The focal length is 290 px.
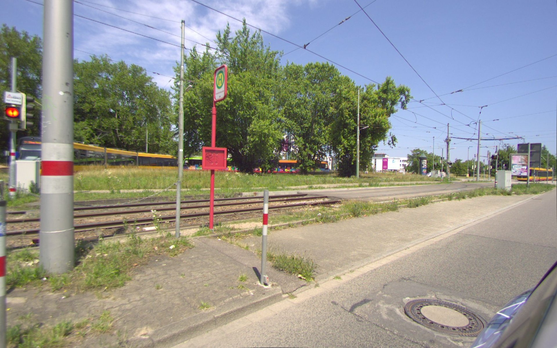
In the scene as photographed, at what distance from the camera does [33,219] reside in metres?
7.23

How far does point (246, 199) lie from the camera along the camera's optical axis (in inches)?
534

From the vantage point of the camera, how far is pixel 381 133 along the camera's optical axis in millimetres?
41228

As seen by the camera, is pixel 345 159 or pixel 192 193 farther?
pixel 345 159

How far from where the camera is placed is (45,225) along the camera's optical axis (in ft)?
21.9

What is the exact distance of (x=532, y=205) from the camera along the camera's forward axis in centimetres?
1381

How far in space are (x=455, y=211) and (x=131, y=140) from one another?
70.5 m

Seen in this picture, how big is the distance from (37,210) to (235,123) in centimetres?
2924

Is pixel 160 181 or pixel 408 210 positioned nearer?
pixel 408 210

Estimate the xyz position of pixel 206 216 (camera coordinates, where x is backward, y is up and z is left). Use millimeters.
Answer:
(-8732, -1330, 2081)

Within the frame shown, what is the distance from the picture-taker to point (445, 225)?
8.04 m

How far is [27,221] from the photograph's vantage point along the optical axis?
7.13m

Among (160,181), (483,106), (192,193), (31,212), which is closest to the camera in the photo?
(31,212)

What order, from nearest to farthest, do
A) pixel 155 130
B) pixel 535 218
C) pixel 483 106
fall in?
pixel 535 218
pixel 483 106
pixel 155 130

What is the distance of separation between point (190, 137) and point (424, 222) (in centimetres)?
4027

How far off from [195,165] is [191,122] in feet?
73.8

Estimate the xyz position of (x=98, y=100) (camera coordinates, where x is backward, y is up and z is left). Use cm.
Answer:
(-5796, 1366, 3551)

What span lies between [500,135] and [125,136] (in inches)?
2904

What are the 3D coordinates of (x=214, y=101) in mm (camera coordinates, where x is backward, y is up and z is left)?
(-5619, 1295, 1173)

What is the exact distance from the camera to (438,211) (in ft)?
34.7

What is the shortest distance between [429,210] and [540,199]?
40.4 feet

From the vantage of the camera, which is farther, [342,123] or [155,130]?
[155,130]

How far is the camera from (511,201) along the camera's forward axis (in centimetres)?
1570
